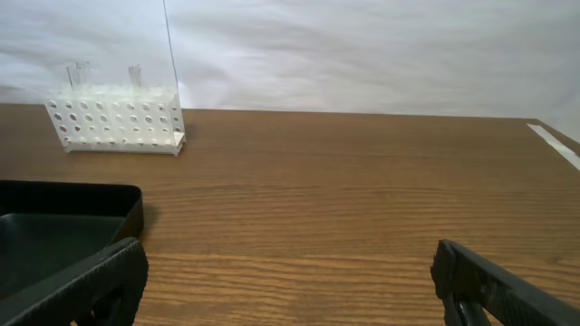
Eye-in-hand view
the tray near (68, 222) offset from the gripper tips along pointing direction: 0.19m
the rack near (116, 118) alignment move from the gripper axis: 0.27m left, then 0.07m down
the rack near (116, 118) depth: 0.44m
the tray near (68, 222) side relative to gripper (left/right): left
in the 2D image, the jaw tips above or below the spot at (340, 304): above
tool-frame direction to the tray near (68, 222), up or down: down
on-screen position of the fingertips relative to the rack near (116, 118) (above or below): below
